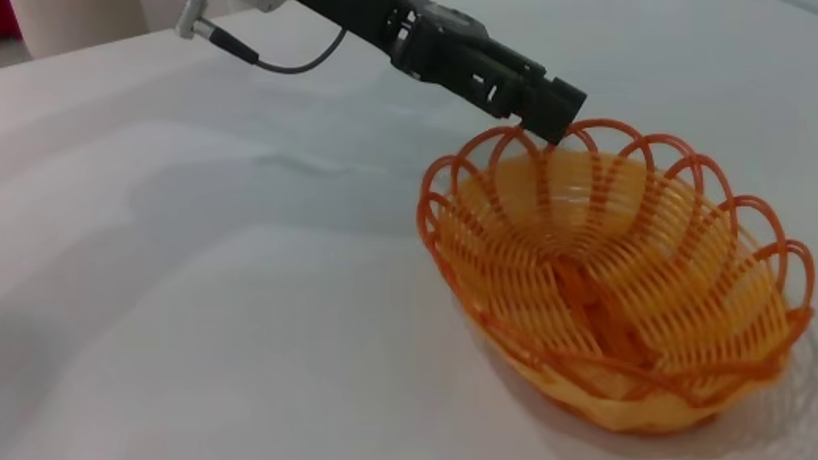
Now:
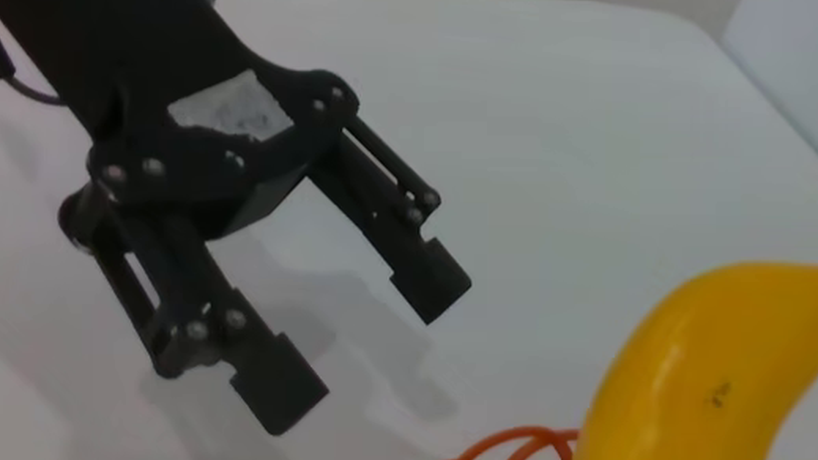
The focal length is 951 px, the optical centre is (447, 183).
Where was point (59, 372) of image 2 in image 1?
[196, 246]
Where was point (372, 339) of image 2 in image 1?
[389, 174]
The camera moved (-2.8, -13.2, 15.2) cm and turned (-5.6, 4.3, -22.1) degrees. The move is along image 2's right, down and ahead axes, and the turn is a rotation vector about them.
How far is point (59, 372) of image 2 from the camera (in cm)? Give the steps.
Same point in image 1: (196, 246)
Lens distortion: small
With the camera's turn undone = (196, 246) rotated by (5.6, -4.3, 22.1) degrees = (131, 40)
Parallax in y = 40 - 372 = -332 px
Pixels from centre = 40 - 183 = -143 px
Depth = (focal length * move down - pixels from centre * move ahead) / parallax = (951 * (-13.2) - (-143) * 15.2) / (-332) = (-12553.2 - (-2173.6)) / (-332) = -10379.6 / (-332) = 31.3 cm
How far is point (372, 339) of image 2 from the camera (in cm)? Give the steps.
Same point in image 1: (389, 174)
Lens distortion: small
With the camera's turn undone = (389, 174) rotated by (5.6, -4.3, 22.1) degrees = (344, 47)
Parallax in y = 47 - 339 = -292 px
Pixels from centre = 47 - 183 = -136 px
Depth = (focal length * move down - pixels from centre * move ahead) / parallax = (951 * (-13.2) - (-136) * 15.2) / (-292) = (-12553.2 - (-2067.2)) / (-292) = -10486 / (-292) = 35.9 cm
